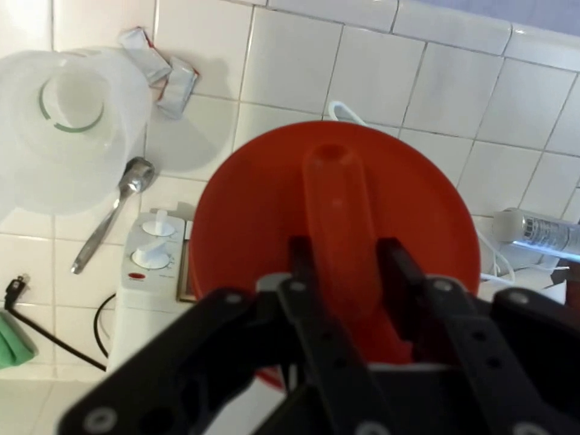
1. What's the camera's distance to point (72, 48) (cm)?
Approx. 50.6 cm.
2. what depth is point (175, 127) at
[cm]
Approx. 56.0 cm.
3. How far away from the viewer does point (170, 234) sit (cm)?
Approx. 53.7 cm.
